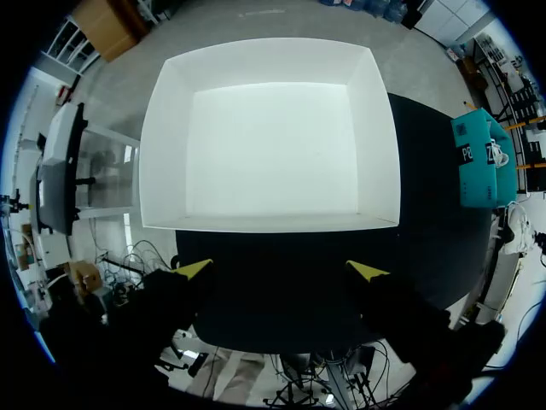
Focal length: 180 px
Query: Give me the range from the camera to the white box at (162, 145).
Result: ~10.5 inches
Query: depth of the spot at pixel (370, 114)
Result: ~10.4 inches
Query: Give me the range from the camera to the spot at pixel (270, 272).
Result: ~14.1 inches
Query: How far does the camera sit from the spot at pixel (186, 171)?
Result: ~13.9 inches
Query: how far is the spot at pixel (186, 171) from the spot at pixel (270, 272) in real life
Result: ~11.1 inches
